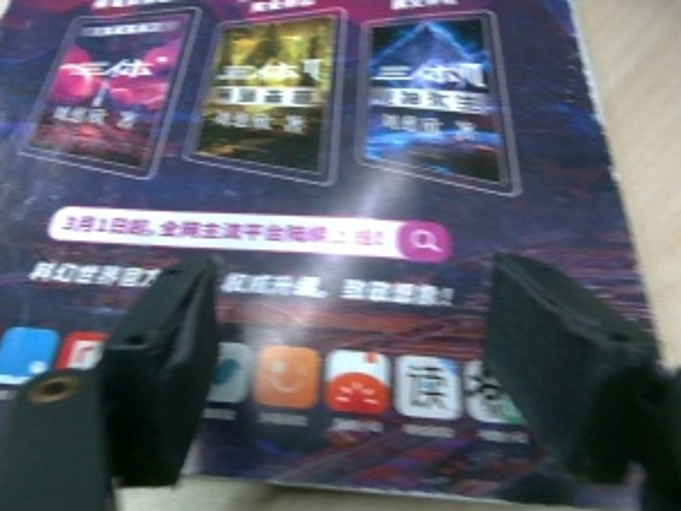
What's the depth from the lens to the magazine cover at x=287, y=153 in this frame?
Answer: Approximately 5.3 inches.
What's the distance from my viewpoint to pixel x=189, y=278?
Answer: Approximately 3.3 inches.
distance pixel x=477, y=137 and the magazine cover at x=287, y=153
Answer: Approximately 2.1 inches.
